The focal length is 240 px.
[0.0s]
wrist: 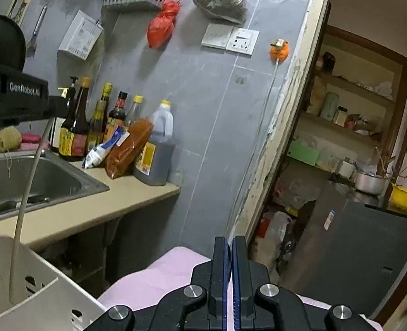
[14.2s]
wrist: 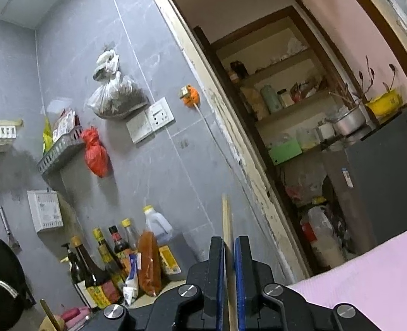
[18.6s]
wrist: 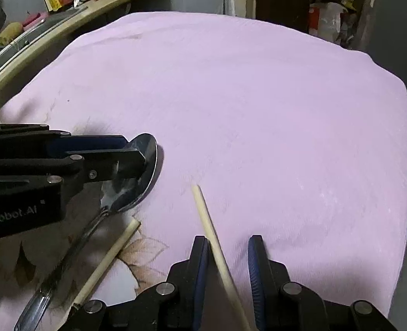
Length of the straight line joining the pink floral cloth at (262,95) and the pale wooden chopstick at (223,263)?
approx. 13.2 centimetres

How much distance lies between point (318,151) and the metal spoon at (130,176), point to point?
approx. 12.6 centimetres

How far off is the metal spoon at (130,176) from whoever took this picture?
approx. 14.7 centimetres

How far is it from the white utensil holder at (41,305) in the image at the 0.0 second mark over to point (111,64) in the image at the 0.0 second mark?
approx. 93.4 centimetres

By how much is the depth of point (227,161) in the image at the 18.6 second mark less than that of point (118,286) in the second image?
56.0 centimetres

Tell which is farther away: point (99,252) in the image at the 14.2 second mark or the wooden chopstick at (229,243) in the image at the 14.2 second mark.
point (99,252) in the image at the 14.2 second mark

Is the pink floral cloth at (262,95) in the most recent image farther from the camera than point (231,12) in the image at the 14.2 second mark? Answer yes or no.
no

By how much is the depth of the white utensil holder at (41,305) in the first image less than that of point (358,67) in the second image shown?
116.8 centimetres

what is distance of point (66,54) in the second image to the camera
approx. 93.1 centimetres

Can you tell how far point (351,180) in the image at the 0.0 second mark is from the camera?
approx. 158.2 centimetres

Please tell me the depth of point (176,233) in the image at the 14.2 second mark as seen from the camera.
approx. 70.1 centimetres

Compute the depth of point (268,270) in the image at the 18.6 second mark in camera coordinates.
approx. 8.5 centimetres

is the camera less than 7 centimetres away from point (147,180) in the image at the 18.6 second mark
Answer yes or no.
no

